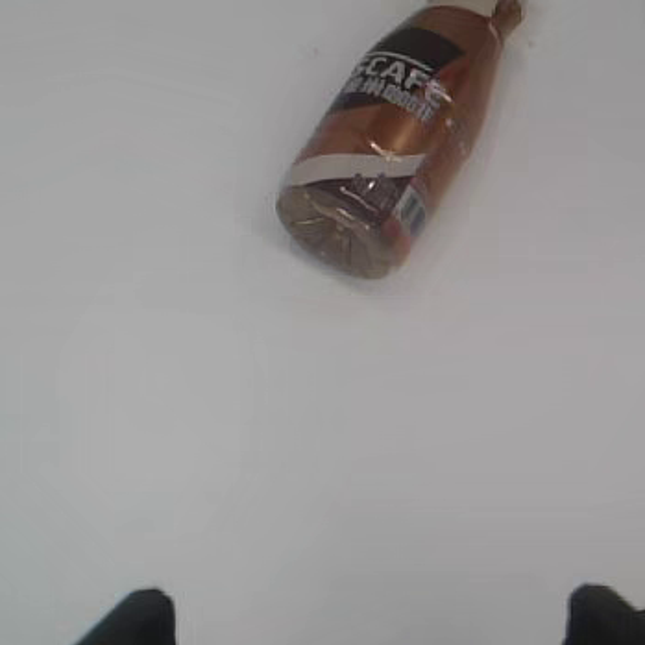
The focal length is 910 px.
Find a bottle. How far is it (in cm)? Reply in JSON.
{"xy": [390, 146], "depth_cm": 34.2}
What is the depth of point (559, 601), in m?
0.366
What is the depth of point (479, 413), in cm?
38.2
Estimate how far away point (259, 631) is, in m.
0.356
